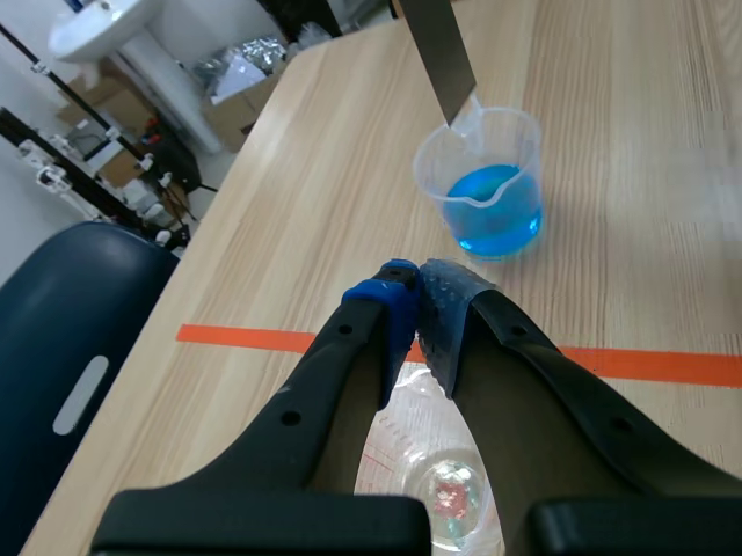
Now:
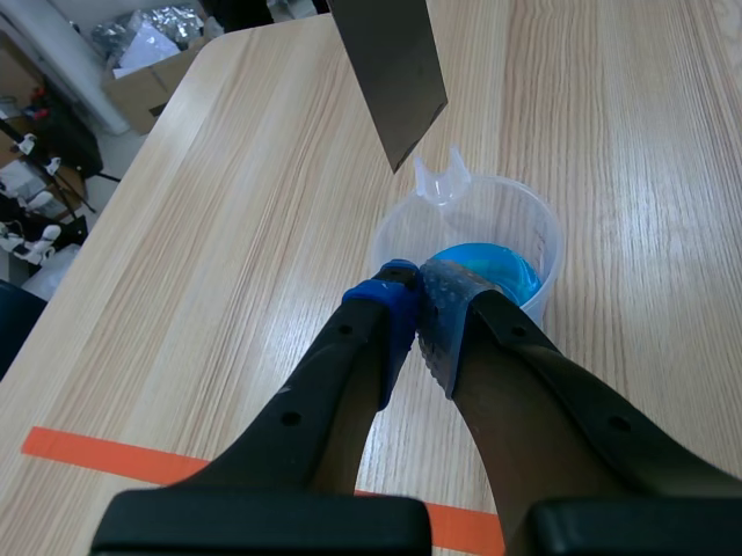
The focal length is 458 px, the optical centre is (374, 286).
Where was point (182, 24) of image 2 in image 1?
[267, 53]
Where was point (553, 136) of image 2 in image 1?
[566, 92]
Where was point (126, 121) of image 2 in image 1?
[221, 141]
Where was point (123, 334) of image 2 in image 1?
[241, 262]
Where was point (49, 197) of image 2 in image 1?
[160, 208]
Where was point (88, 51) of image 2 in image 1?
[191, 84]
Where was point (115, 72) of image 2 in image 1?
[212, 99]
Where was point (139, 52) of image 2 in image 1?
[232, 80]
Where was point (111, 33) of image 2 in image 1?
[209, 66]
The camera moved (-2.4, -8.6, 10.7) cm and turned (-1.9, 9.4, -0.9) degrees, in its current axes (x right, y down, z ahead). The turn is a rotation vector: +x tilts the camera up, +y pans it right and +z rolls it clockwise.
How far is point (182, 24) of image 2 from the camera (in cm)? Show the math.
In image 1: (267, 53)
Lens distortion: small
With the camera's turn undone = (267, 53) rotated by (1.9, -9.4, 0.9) degrees = (185, 18)
Shift in y = 18 - 24 = -6 px, too small to triangulate
Depth ≈ 193.2 cm
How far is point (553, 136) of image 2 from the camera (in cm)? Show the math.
In image 1: (566, 92)
Lens distortion: small
With the camera's turn undone = (566, 92) rotated by (1.9, -9.4, 0.9) degrees = (488, 87)
Shift in x = 488 - 553 = -65 px
Pixels from centre = 488 - 374 = 114 px
Depth = (focal length × move right - pixels from centre × move ahead) / shift = (458 × (-2.4) - 114 × 10.7) / (-65) = (-1099.2 - 1219.8) / (-65) = -2319 / (-65) = 35.7 cm
